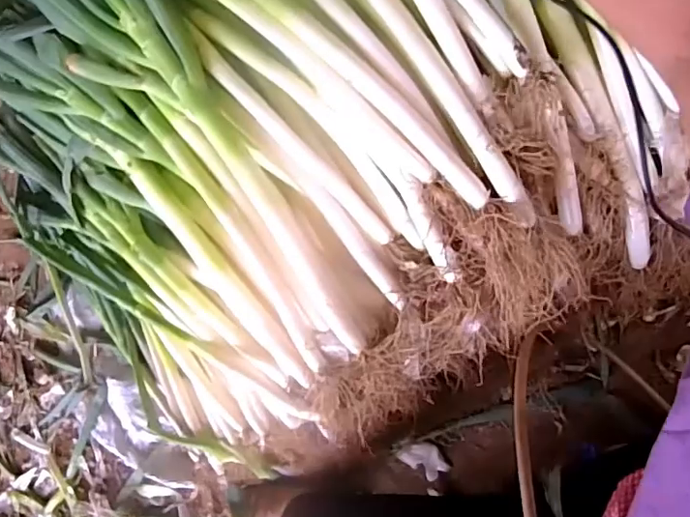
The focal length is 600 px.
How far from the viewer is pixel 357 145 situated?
57.5 cm

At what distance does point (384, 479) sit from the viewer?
89.8 centimetres

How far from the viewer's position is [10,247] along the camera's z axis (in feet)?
4.999

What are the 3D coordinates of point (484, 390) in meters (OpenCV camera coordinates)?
(0.224, 0.207, 0.918)

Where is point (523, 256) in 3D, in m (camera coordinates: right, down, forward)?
(0.157, -0.003, 0.510)

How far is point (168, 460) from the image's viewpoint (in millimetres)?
1116

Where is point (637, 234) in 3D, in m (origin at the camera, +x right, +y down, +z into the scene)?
(0.335, -0.033, 0.626)

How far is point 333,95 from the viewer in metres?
0.554

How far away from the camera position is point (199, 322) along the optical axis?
80.2 centimetres

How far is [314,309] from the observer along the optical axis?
2.017ft

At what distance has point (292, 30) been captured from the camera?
51.5 centimetres

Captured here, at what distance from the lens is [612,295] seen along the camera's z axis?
695 mm
